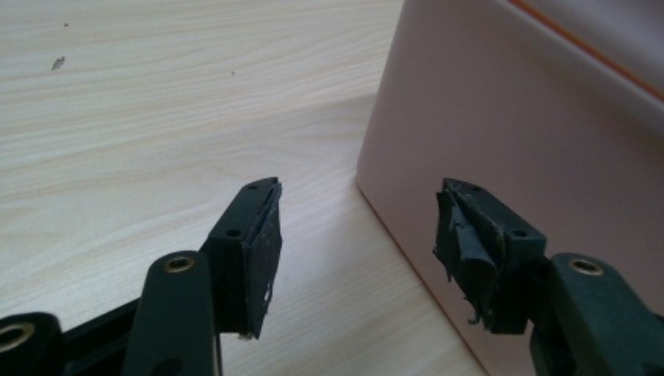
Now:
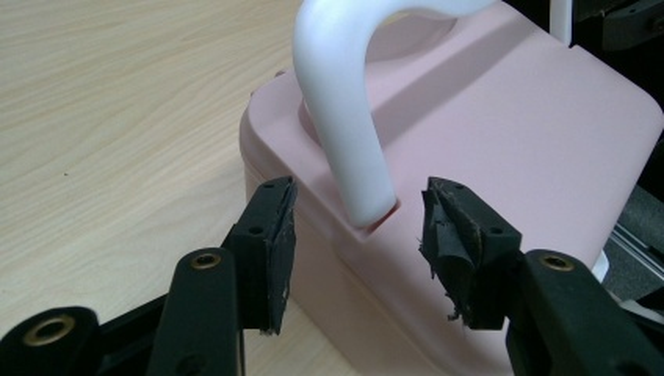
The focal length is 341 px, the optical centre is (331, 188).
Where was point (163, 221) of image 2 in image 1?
[320, 132]
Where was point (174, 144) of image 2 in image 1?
[336, 72]
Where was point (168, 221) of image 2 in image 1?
[325, 133]
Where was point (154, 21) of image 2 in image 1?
out of view
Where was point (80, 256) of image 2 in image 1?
[235, 141]
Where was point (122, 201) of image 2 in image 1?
[282, 106]
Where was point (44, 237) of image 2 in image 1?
[205, 117]
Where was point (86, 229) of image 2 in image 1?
[245, 120]
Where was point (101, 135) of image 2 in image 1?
[268, 51]
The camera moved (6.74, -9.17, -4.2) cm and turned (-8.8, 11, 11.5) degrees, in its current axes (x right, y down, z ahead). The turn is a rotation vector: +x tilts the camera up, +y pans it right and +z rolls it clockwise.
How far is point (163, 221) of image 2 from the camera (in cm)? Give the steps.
Match in image 1: (320, 132)
Lens distortion: small
With the camera's turn undone = (320, 132) rotated by (8.8, -11, -11.5) degrees = (234, 85)
Shift in y = 85 - 221 = -136 px
Pixels from centre = 85 - 188 = -103 px
Depth = (focal length * move down - pixels from centre * move ahead) / shift = (341 * (-9.17) - (-103) * (-4.2)) / (-136) = (-3126.97 - 432.6) / (-136) = -3559.57 / (-136) = 26.2 cm
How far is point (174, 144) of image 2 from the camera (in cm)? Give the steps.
Match in image 1: (336, 72)
Lens distortion: small
With the camera's turn undone = (336, 72) rotated by (8.8, -11, -11.5) degrees = (237, 15)
Shift in y = 15 - 144 = -129 px
Pixels from centre = 15 - 188 = -173 px
Depth = (focal length * move down - pixels from centre * move ahead) / shift = (341 * (-9.17) - (-173) * (-4.2)) / (-129) = (-3126.97 - 726.6) / (-129) = -3853.57 / (-129) = 29.9 cm
